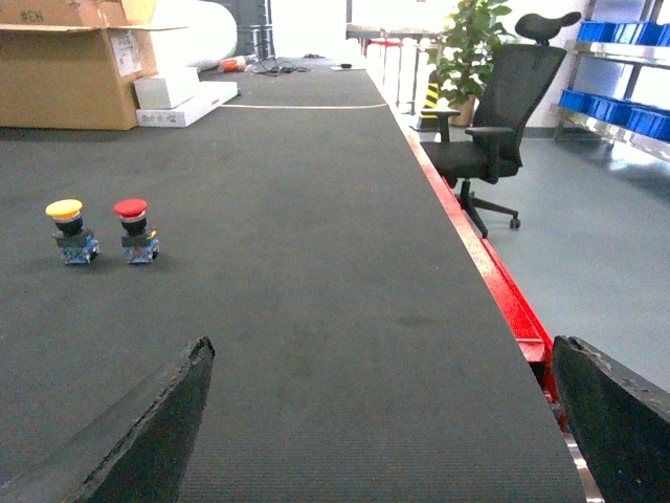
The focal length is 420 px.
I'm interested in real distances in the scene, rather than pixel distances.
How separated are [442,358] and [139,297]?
1.133ft

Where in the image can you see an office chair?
[492, 126]

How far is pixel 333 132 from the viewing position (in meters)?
1.152

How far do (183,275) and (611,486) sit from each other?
51.5 centimetres

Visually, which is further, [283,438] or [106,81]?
[106,81]

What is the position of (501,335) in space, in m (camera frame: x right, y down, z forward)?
(0.169, 0.080, 0.442)

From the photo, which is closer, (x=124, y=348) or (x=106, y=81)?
(x=124, y=348)

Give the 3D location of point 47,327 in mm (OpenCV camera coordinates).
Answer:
(-307, 71, 440)

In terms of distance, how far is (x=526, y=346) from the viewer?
0.437 meters

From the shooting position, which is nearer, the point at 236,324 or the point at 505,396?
the point at 505,396

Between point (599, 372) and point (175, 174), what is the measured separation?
0.889 meters

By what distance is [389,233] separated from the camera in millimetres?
647

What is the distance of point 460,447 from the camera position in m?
0.331

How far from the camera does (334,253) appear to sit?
58.9 cm

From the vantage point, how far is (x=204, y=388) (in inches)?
3.79

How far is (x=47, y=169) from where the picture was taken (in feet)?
2.861

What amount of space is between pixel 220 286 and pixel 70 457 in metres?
0.459

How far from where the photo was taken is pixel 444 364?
0.405 metres
